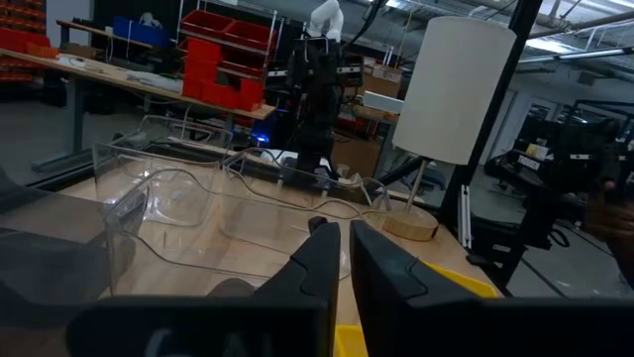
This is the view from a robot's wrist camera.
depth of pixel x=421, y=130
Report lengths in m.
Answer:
It's about 0.616 meters away.
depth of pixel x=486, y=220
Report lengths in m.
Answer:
It's about 0.791 meters away.
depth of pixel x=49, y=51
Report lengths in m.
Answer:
It's about 2.206 meters away.
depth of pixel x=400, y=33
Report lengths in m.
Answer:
It's about 4.417 meters away.
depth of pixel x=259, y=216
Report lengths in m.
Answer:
It's about 0.567 meters away.
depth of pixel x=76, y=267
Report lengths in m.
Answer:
It's about 0.333 meters away.
